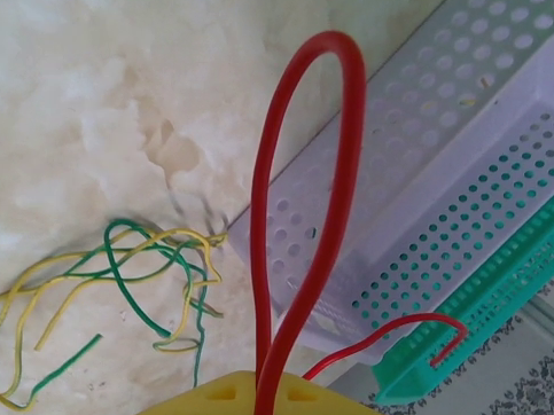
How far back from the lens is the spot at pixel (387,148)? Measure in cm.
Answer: The depth is 27.8 centimeters.
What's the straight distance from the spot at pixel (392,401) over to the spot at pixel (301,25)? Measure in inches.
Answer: 18.0 inches or so.
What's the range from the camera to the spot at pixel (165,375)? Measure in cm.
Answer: It's 39.2 centimeters away.
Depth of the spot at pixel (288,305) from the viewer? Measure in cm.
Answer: Roughly 26.4 centimeters from the viewpoint.
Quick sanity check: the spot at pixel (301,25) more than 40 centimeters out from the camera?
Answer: nope
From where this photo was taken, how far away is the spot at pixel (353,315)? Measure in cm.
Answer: About 48.7 centimeters from the camera.
